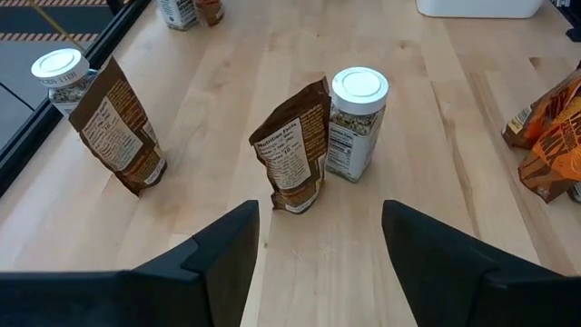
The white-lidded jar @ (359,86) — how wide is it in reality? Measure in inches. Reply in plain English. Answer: The white-lidded jar @ (359,86) has a width of 1.7 inches.
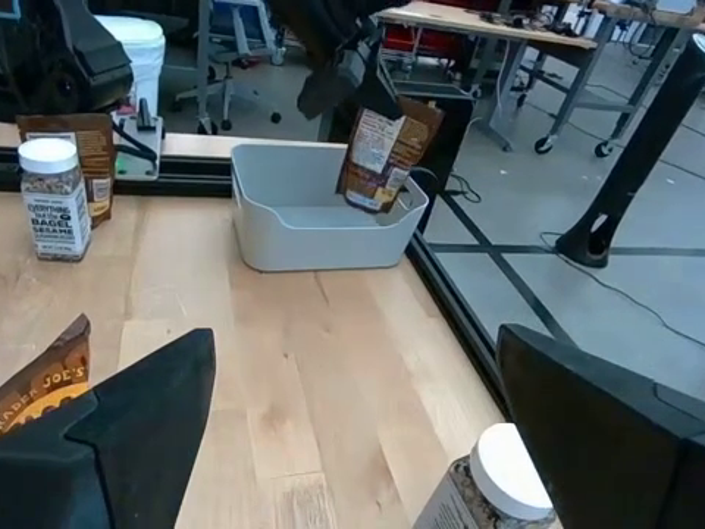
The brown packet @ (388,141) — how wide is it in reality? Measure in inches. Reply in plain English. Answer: The brown packet @ (388,141) has a width of 2.8 inches.
